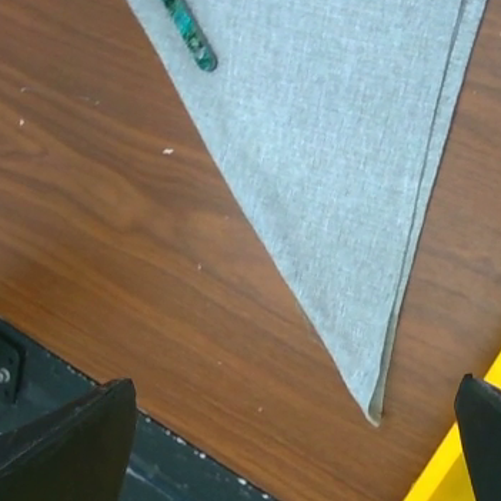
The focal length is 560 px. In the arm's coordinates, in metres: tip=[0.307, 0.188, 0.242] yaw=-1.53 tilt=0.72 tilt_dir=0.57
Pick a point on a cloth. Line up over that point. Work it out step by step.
Cloth: pixel (321, 116)
Spot straight below the gripper: (448, 257)
Gap right in the image ≈ -0.085 m
Gap up in the image ≈ 0.086 m
Image right, in the arm's axes = (cos(yaw), sin(yaw)) = (cos(-1.53), sin(-1.53)) = (0.041, -0.999)
Image up, in the arm's axes = (-sin(yaw), cos(yaw)) = (0.999, 0.041)
Move = gap right × image right + gap up × image up = -0.085 × (0.041, -0.999) + 0.086 × (0.999, 0.041) = (0.082, 0.088) m
Target = tip + move = (0.307, 0.188) + (0.082, 0.088) = (0.389, 0.276) m
Distance to move = √(0.082² + 0.088²) = 0.120 m
Already lined up (within 0.02 m)? 0.120 ≥ 0.02, so no
